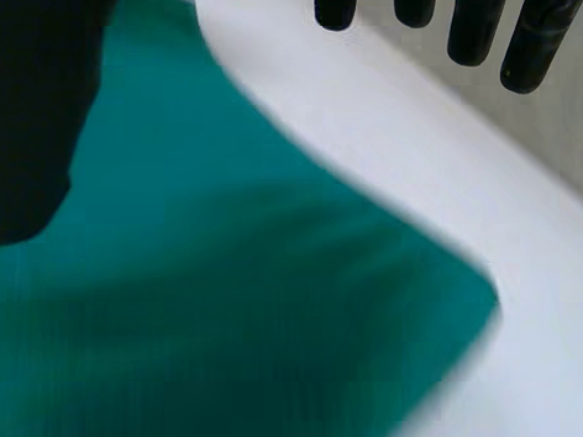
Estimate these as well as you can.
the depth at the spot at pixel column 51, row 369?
0.158 m.

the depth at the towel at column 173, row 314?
0.192 m.

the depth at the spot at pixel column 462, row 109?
0.685 m.

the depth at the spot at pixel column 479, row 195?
0.442 m.

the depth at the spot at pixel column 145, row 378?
0.168 m.

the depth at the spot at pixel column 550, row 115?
0.614 m.

